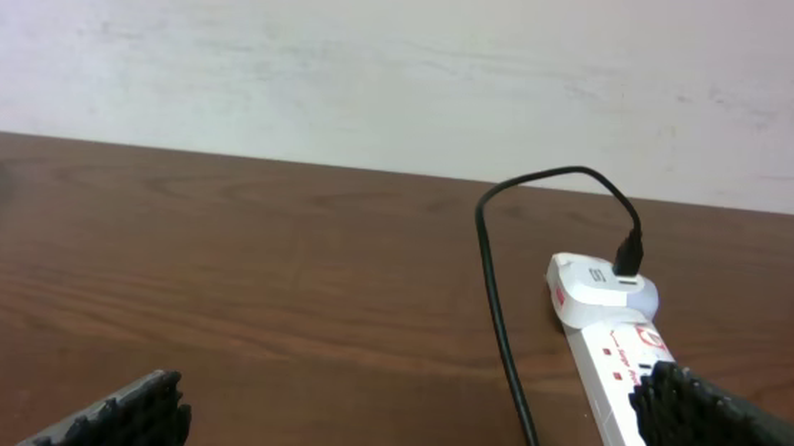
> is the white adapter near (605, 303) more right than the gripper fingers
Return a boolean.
True
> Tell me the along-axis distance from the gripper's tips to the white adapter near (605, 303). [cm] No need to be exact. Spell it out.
Twenty-one centimetres
